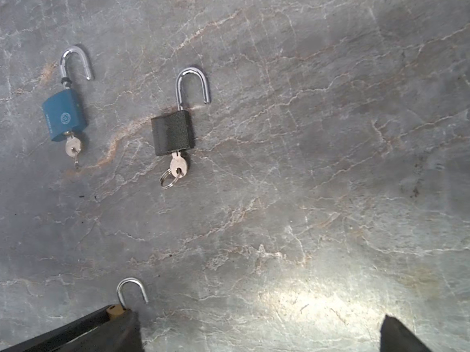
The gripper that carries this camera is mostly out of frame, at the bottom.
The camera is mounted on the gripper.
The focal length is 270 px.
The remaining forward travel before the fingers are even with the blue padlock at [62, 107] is 191 mm.
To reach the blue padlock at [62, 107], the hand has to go left.
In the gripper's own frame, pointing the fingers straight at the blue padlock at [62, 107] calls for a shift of 179 mm to the left and 28 mm up.
